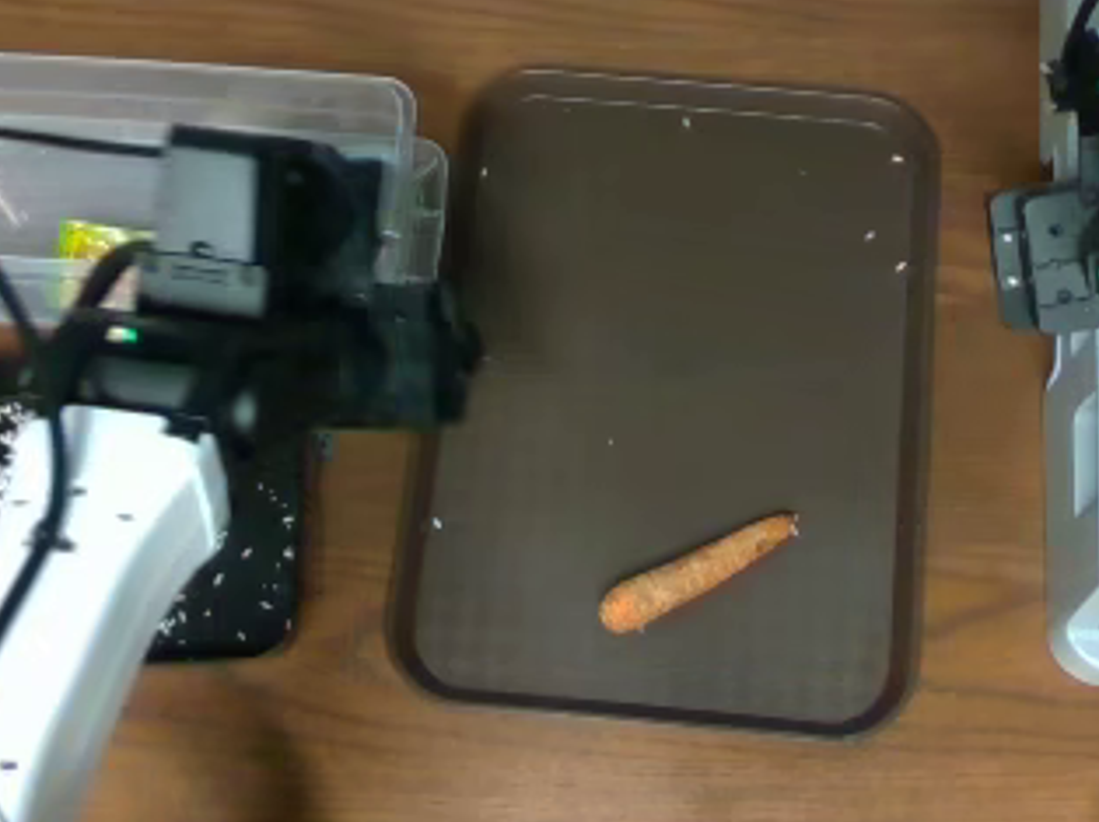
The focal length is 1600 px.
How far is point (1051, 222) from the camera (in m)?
0.715
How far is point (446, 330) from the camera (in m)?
0.738
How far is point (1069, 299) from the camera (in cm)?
72.4
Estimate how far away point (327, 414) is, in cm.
70.1
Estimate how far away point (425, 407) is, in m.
0.718
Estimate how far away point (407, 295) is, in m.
0.717
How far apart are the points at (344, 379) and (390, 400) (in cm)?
3.6
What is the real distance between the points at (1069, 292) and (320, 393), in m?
0.336
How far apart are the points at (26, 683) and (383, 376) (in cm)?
28.4
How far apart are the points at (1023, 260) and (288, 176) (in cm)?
33.7
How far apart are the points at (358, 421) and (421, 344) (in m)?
0.049
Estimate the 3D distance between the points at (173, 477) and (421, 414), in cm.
20.2
